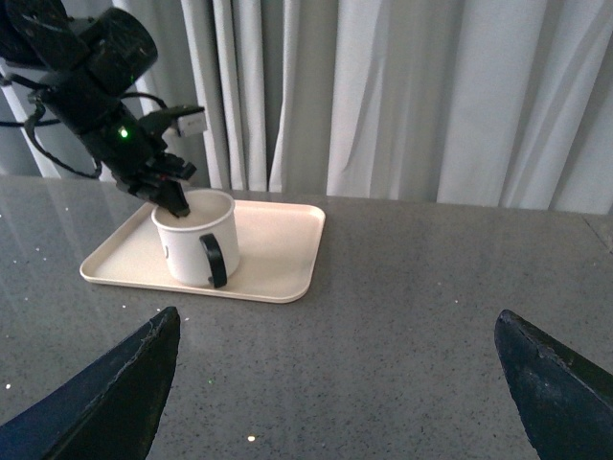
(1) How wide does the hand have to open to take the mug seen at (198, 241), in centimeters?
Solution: 8.5 centimeters
